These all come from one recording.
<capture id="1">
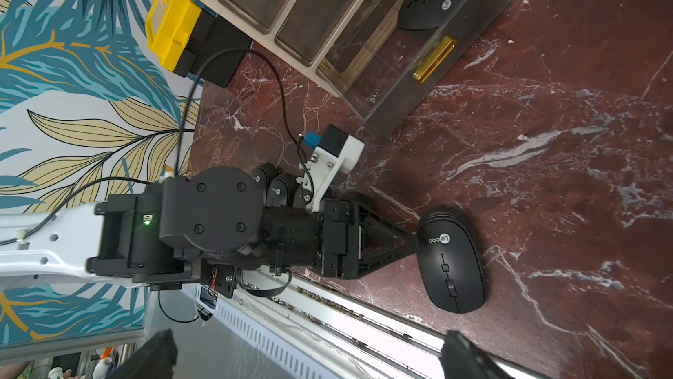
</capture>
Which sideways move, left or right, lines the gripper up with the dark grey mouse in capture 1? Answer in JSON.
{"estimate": "right"}

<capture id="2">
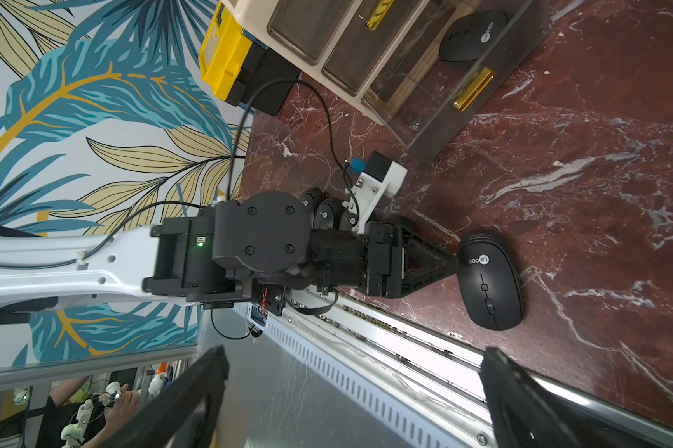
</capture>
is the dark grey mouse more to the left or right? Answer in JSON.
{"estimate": "right"}

